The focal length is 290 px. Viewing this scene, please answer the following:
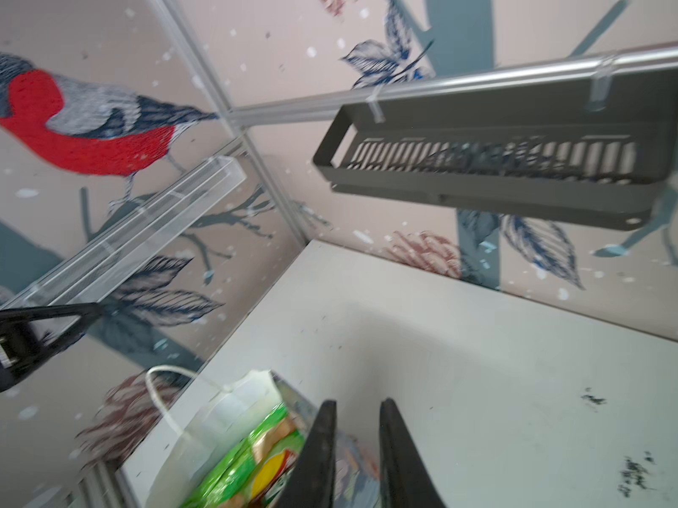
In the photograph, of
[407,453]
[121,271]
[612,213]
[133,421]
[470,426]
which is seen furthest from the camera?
[133,421]

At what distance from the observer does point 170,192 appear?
67.3cm

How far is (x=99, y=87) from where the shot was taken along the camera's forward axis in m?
0.58

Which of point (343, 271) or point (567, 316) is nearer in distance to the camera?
point (567, 316)

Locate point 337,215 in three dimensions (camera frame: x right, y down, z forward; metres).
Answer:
(-0.002, -0.104, 0.824)

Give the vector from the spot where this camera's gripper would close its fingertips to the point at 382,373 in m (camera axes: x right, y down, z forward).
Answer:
(0.086, 0.179, 0.491)

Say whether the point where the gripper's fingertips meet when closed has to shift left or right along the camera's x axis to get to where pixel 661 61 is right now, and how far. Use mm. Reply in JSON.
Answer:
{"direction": "right", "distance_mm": 281}

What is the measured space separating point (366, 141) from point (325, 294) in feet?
1.39

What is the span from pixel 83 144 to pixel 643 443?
1.04 meters

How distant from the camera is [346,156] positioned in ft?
1.65

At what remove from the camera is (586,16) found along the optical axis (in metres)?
0.28

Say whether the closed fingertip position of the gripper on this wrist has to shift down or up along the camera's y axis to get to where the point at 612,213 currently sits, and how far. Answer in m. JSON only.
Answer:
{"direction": "up", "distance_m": 0.084}

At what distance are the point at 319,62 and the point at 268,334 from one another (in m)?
0.60

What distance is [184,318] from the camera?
795mm

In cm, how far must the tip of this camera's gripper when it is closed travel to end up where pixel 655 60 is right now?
37.8

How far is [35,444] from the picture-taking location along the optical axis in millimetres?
630

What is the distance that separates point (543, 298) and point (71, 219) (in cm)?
95.2

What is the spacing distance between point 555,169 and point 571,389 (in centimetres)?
35.4

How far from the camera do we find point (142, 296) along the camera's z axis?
712 millimetres

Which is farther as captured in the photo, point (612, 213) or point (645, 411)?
point (645, 411)

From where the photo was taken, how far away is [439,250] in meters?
0.66

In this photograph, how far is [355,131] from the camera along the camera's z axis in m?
0.52

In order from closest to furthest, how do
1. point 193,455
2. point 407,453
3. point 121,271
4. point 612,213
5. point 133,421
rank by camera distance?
point 407,453 < point 612,213 < point 193,455 < point 121,271 < point 133,421

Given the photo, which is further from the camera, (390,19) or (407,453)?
(390,19)

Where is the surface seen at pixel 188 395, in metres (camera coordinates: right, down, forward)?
(-0.373, 0.330, 0.745)

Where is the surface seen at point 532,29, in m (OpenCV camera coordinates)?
(0.225, -0.243, 0.314)

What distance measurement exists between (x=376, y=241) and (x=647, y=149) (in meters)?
0.57
